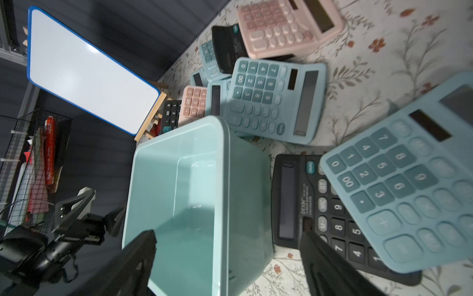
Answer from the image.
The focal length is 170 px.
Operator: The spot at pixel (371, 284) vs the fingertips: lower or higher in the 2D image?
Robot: Lower.
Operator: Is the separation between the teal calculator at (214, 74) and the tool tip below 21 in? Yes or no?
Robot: Yes.
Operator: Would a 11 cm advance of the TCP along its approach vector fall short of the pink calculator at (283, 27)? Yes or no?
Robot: Yes.
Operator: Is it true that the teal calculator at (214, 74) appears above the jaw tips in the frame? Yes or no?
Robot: Yes.
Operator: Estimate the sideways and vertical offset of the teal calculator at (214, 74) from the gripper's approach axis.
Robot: 1.3 in left / 2.2 in up.
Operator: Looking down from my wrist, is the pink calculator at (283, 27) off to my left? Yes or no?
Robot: No.
